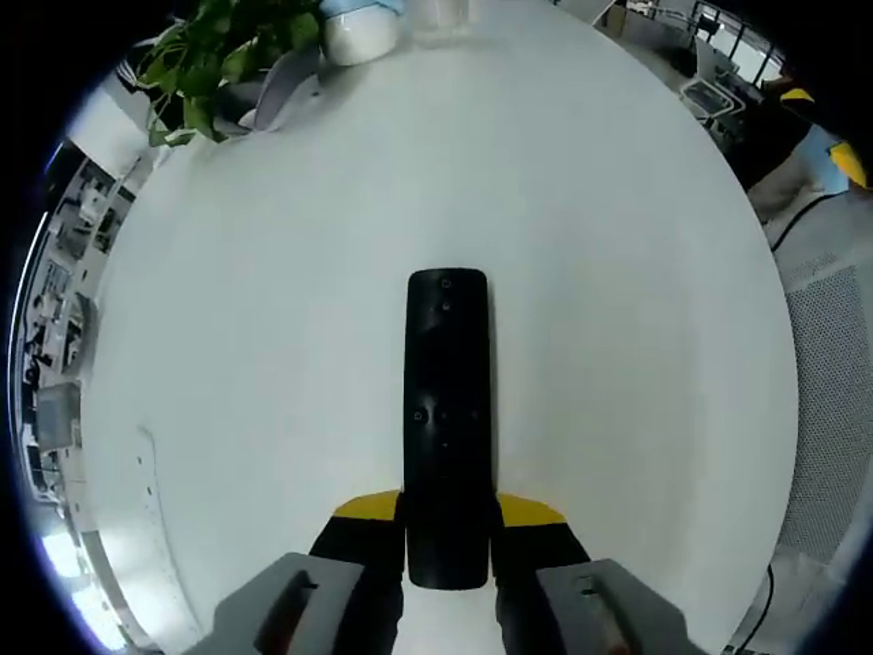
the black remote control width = 3.5 cm
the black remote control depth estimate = 11.5 cm
